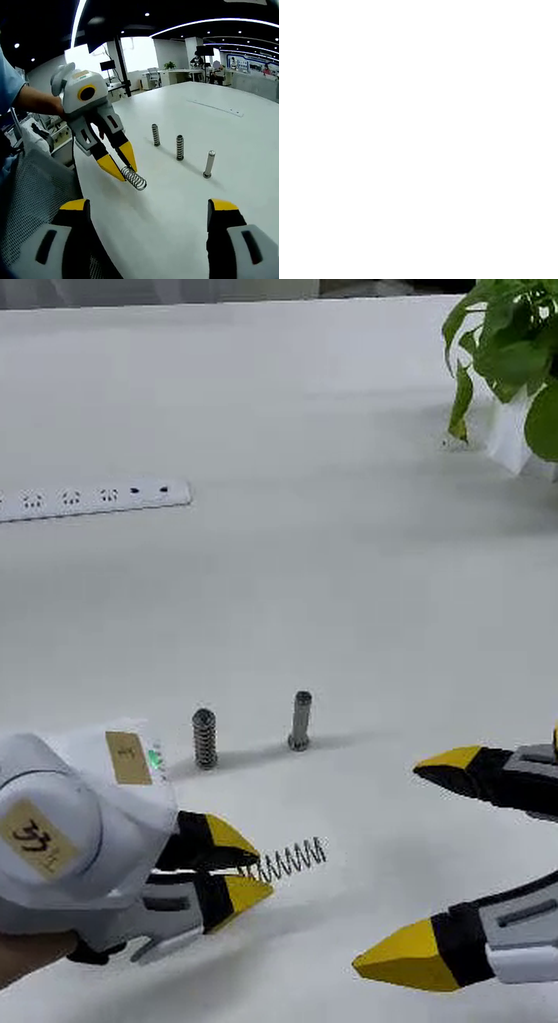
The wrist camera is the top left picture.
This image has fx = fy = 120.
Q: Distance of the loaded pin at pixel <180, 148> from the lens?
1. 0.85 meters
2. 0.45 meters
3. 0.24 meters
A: 3
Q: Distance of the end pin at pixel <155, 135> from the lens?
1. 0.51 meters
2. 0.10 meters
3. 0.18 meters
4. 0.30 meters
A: 4
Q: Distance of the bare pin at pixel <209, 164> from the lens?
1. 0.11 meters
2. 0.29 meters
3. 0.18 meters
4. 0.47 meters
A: 3
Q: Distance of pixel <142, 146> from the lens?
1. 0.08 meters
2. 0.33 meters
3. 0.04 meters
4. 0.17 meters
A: 2
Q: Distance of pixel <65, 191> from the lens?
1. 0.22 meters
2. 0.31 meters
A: 1
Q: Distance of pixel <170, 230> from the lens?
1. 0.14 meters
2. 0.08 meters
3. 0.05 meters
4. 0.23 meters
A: 1
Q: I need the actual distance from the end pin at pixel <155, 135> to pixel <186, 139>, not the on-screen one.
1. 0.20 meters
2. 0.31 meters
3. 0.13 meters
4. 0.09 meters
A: 4
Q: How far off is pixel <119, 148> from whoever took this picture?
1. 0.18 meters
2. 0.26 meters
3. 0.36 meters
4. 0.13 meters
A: 1
